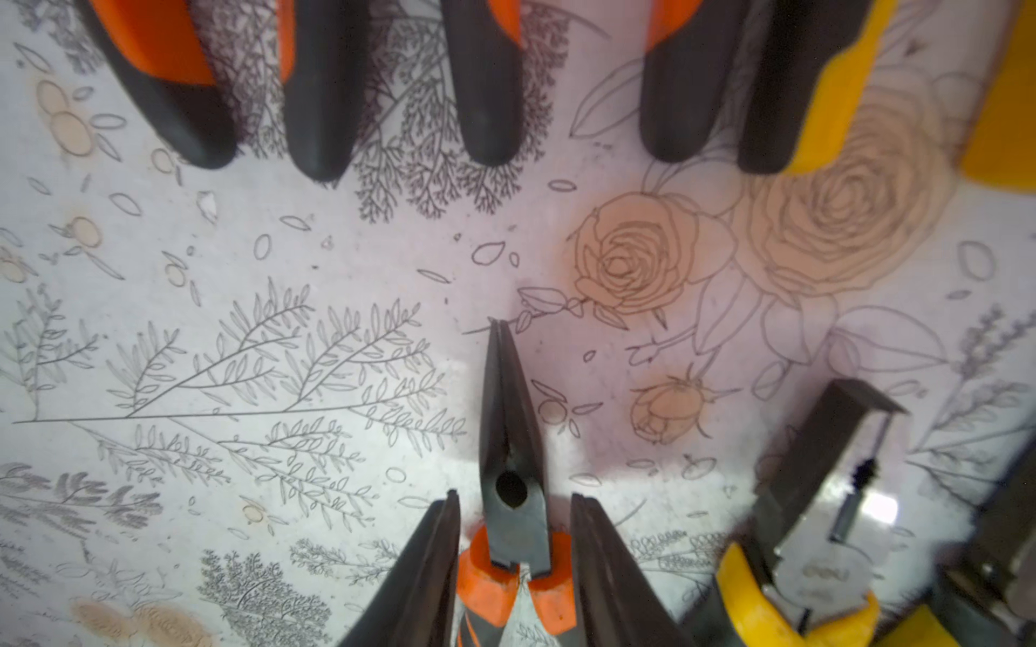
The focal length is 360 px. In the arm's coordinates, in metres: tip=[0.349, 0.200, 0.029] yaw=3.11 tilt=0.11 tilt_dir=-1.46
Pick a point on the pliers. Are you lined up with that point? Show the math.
Pliers: at (789, 594)
Where the gripper would land: (511, 513)
Error right in the image ≈ 0.072 m
Error up in the image ≈ -0.014 m
Image right, in the arm's axes = (cos(yaw), sin(yaw)) = (cos(3.11), sin(3.11)) = (-1.000, 0.032)
Image up, in the arm's axes = (-sin(yaw), cos(yaw)) = (-0.032, -1.000)
Move = error right × image right + error up × image up = 0.072 × (-1.000, 0.032) + (-0.014) × (-0.032, -1.000) = (-0.072, 0.016) m
New position = tip + move = (0.349, 0.200) + (-0.072, 0.016) = (0.277, 0.216) m
Length of the move = √((-0.072)² + 0.016²) = 0.074 m
Lined up (within 0.02 m)? 0.074 ≥ 0.02, so no
